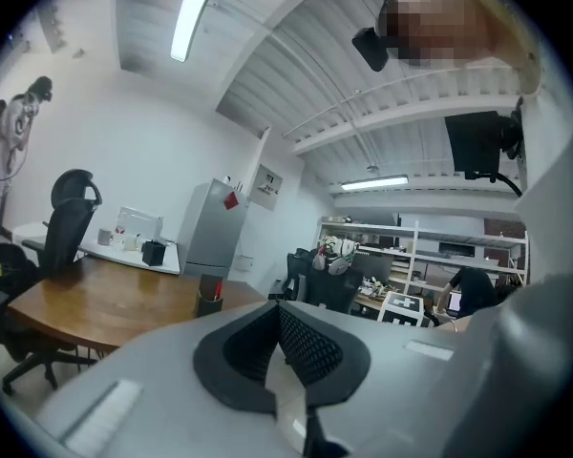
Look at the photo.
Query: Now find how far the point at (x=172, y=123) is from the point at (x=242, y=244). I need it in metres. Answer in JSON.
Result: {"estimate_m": 1.910}
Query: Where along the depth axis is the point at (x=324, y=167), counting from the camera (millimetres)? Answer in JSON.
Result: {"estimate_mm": 3028}
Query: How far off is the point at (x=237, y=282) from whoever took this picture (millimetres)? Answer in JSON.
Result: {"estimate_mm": 926}
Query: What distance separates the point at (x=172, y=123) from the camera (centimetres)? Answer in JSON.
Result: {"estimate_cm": 128.7}
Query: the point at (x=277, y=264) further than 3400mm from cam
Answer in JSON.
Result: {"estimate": false}
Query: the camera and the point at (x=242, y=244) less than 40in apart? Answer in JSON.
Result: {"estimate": false}
